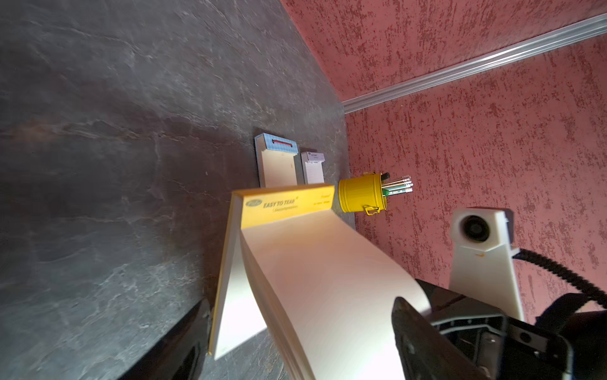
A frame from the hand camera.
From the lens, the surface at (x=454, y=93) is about 0.705m away.
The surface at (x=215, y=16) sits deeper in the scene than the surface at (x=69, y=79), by 0.120m.
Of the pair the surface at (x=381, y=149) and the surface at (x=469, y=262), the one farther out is the surface at (x=381, y=149).
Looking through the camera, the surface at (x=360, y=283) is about 0.128m away.
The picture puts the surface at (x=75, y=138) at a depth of 0.127m.
